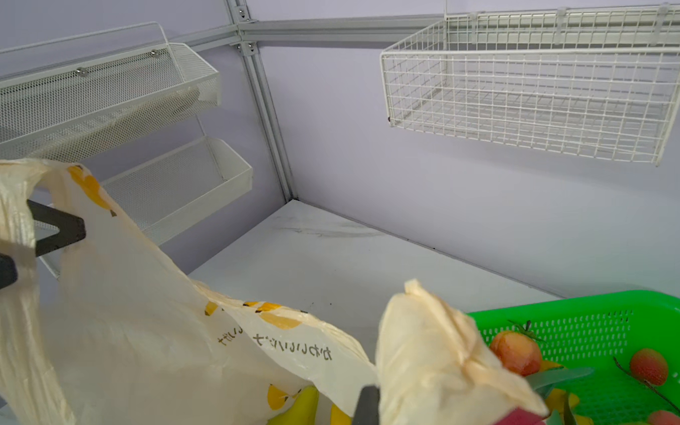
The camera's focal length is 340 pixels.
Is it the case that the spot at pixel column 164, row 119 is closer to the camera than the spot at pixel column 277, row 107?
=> yep
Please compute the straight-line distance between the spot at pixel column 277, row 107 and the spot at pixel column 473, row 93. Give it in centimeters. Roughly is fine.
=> 50 centimeters
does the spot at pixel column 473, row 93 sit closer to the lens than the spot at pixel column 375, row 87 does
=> yep
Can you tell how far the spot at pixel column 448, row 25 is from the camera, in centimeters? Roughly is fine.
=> 43 centimeters
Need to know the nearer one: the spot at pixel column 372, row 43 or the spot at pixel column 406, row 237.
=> the spot at pixel column 372, row 43
